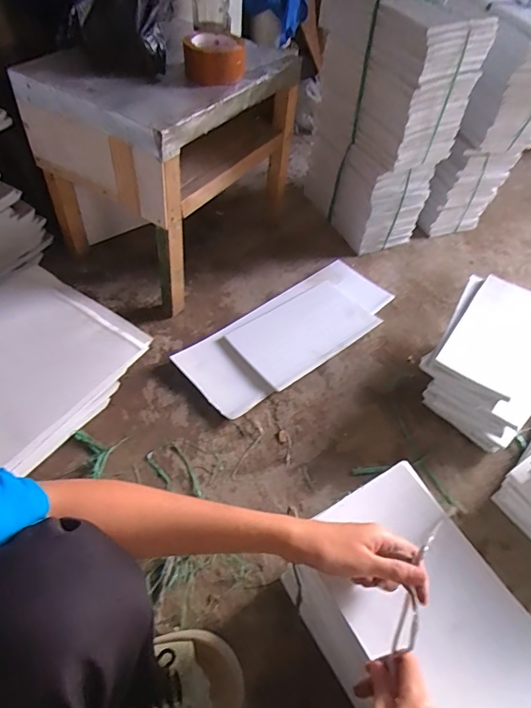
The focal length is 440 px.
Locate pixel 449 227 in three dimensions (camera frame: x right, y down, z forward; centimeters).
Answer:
(48.3, -33.1, 115.2)

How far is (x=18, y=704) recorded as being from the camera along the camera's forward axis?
0.232m

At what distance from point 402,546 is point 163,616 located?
1.203 ft

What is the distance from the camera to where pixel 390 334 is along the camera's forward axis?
93.1 cm

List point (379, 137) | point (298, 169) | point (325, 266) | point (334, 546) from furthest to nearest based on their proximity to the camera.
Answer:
point (298, 169), point (325, 266), point (379, 137), point (334, 546)

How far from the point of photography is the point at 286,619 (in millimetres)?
588

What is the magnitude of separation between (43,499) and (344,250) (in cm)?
90.4

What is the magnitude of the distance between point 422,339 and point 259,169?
28.88 inches

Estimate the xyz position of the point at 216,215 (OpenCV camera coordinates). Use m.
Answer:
(-0.124, -0.350, 1.121)

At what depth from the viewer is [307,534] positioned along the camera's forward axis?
376mm

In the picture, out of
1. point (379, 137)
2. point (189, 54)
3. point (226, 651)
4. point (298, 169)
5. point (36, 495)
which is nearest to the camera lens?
point (36, 495)

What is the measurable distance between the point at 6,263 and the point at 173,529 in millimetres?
768

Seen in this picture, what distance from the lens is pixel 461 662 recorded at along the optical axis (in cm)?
40.0

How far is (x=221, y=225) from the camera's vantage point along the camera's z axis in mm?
1094

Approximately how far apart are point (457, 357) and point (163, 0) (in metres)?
0.819

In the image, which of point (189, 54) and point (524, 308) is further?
point (524, 308)

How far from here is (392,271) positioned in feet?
3.472

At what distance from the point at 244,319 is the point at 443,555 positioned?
581 mm

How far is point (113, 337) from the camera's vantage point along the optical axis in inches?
29.22

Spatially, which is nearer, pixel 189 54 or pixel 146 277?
pixel 189 54

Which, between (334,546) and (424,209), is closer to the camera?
(334,546)

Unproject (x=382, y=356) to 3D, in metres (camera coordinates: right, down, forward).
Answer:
(0.236, 0.005, 0.889)

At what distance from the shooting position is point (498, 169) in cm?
104.2
